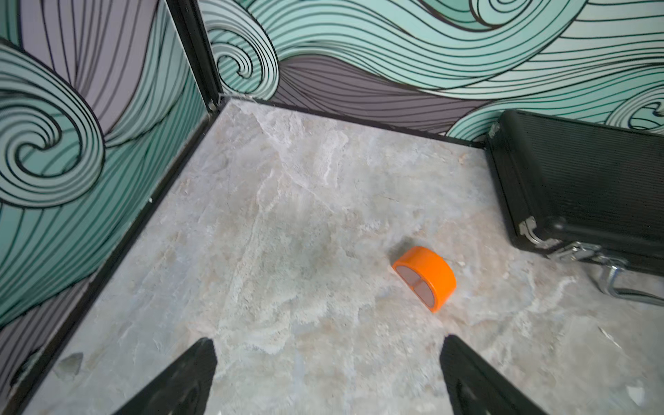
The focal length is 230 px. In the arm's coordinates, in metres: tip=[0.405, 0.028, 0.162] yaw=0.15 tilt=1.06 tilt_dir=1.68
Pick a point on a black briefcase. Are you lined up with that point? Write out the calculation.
Black briefcase: pixel (582, 180)
Going straight down, the gripper lands at: (317, 364)
Gap right in the picture ~ 0.327 m
Gap up in the picture ~ 0.182 m
Picture right, in the arm's axes = (cos(yaw), sin(yaw)) = (cos(0.15), sin(0.15)) = (0.989, 0.149)
Picture up, in the arm's axes = (-sin(yaw), cos(yaw)) = (-0.149, 0.989)
Move = gap right * picture right + gap up * picture up = 0.327 * (0.989, 0.149) + 0.182 * (-0.149, 0.989) = (0.296, 0.229) m
New position = tip + move = (0.405, 0.028) + (0.296, 0.229) = (0.701, 0.257) m
Length of the move = sqrt(0.296**2 + 0.229**2) = 0.374 m
Lined up (within 0.02 m)? 0.374 >= 0.02, so no
